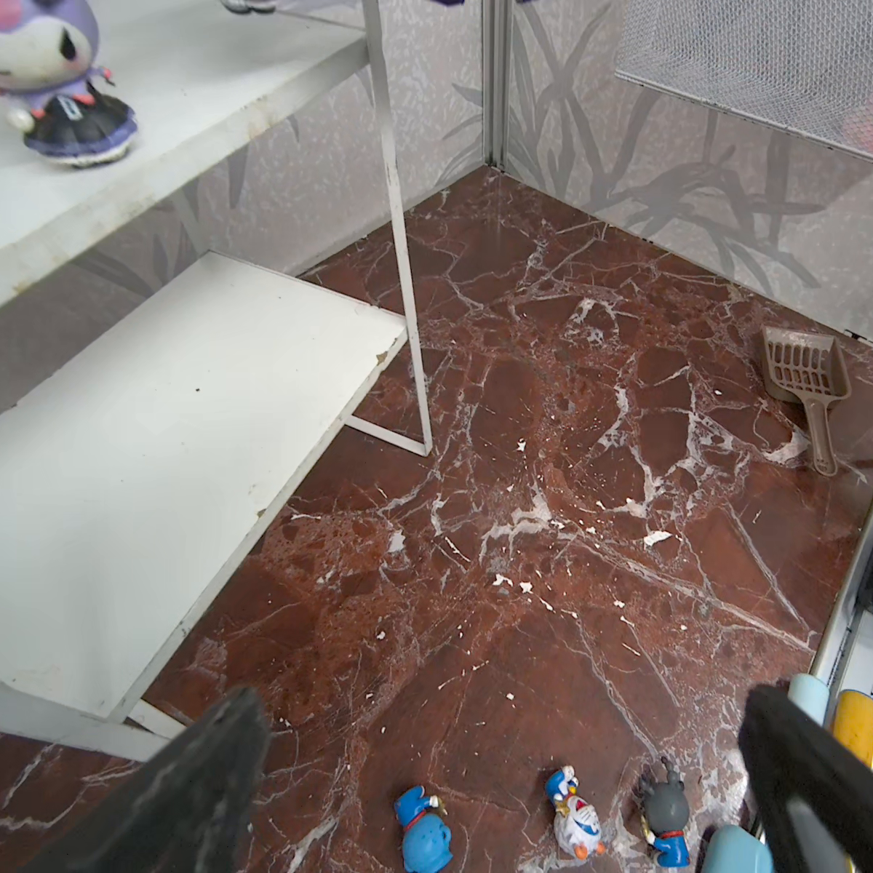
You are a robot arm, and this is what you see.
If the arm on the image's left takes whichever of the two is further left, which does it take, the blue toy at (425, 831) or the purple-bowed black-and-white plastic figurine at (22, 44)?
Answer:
the purple-bowed black-and-white plastic figurine
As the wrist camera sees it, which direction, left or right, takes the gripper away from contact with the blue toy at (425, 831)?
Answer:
right
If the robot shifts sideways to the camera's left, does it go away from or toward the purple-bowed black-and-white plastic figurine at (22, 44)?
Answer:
toward
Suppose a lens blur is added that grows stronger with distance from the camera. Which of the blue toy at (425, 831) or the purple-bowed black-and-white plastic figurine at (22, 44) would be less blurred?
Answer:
the purple-bowed black-and-white plastic figurine
